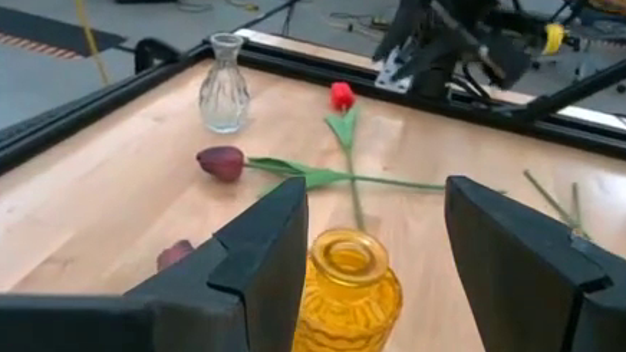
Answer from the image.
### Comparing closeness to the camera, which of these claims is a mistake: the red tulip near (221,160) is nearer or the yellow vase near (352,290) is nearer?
The red tulip is nearer.

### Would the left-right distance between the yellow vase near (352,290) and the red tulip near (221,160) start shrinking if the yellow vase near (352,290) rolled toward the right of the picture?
No.

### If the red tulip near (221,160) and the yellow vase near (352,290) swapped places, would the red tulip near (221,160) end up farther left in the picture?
No.

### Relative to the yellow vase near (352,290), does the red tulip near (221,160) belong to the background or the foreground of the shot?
The background.

